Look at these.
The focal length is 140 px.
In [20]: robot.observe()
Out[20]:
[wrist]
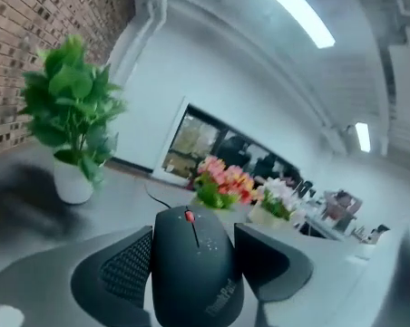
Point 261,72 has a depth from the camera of 2.3 m.
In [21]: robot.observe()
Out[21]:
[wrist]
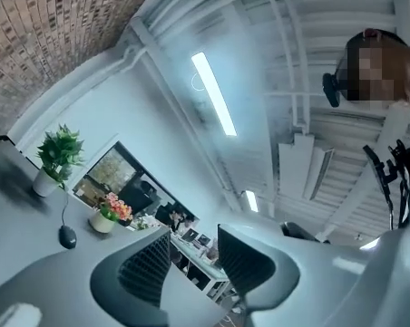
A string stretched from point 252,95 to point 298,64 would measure 0.7 m.
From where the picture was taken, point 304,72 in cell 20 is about 2.0 m away.
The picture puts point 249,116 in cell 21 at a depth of 2.3 m.
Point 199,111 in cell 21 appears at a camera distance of 2.9 m.
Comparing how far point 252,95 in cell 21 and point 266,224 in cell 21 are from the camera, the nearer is point 252,95 in cell 21.
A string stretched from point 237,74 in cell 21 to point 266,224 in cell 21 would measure 4.5 m.
